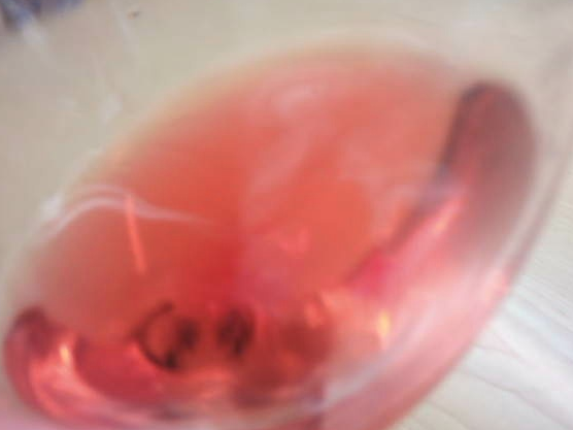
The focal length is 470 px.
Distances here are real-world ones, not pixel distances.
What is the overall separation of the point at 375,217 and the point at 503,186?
7.2 cm

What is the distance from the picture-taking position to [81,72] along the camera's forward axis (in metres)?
0.505

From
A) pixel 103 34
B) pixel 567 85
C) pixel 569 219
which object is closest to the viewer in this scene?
pixel 569 219

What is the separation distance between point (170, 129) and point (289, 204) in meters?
0.142

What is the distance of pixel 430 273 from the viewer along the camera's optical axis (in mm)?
235

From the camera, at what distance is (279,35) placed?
43.9cm

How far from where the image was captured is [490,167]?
273mm

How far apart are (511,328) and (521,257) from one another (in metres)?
0.040

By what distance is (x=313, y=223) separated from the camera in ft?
0.912

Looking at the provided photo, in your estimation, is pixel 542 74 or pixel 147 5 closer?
pixel 542 74

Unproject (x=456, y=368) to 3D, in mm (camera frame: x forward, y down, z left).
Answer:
(206, 67, -74)

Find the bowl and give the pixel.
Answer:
[267,269]

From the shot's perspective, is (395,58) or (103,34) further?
(103,34)

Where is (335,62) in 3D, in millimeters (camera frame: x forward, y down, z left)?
(389, -127, -41)

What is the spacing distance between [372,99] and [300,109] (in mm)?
55

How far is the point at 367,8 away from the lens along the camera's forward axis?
16.93 inches

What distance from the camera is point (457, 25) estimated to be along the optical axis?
14.85 inches

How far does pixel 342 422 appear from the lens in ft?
0.646
